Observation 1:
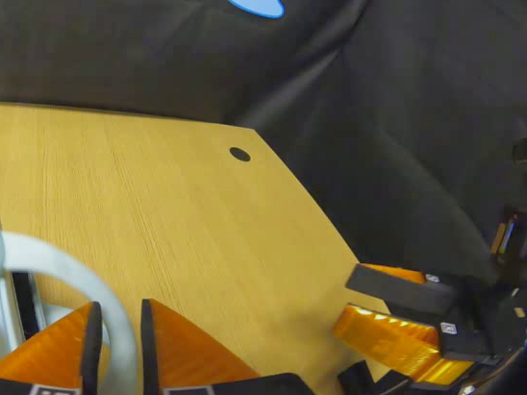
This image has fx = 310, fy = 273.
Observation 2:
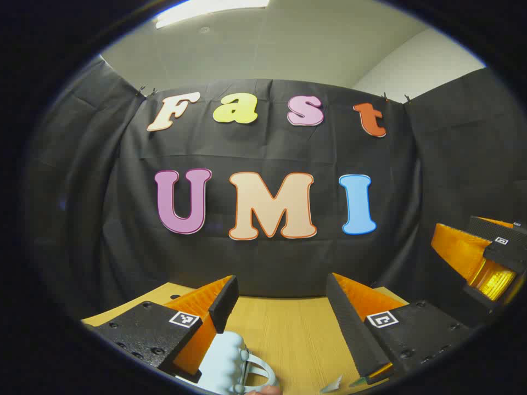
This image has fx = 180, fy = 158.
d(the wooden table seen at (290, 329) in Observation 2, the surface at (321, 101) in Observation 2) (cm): 109.5
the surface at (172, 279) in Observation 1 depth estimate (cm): 35.4
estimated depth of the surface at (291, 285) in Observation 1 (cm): 46.2
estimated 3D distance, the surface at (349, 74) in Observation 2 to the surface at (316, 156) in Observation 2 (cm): 188.3
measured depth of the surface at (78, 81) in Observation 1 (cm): 46.9
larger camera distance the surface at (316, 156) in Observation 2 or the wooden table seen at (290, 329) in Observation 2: surface at (316, 156) in Observation 2
